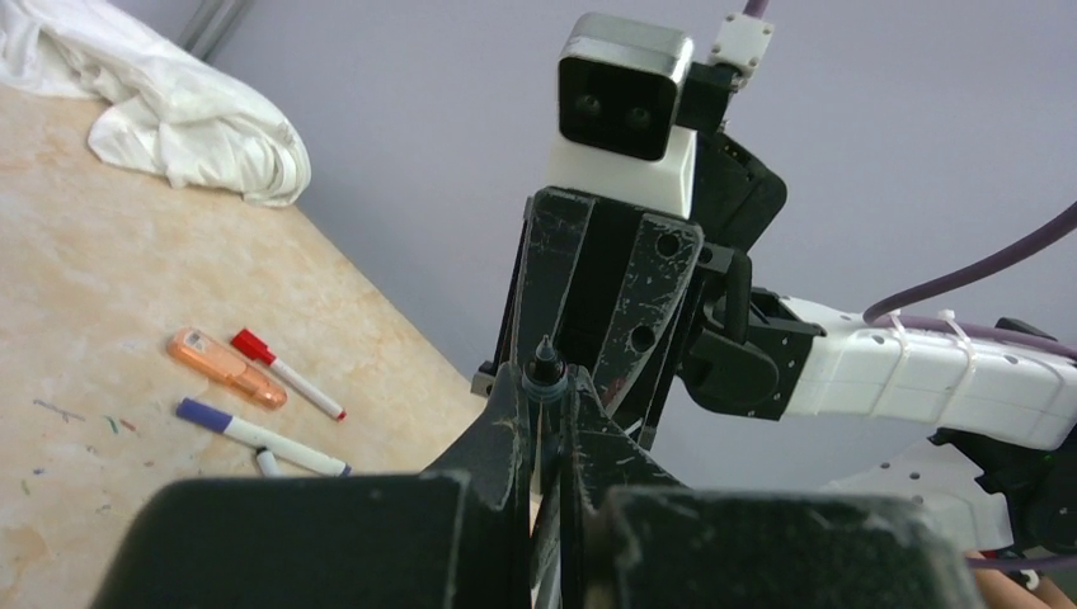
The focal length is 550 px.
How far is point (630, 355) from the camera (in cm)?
18.1
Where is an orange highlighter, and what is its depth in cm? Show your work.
Pixel: (196, 349)
Edge pixels: (173, 337), (285, 400)
Size in pixels = √((285 - 173)² + (400 - 337)²) = 129 px
Actual size ≈ 8.5 cm
Distance = focal length · actual size / size in pixels = 550 · 8.5 / 129 = 36.2 cm
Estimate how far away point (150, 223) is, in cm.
44.5
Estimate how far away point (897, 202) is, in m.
0.616
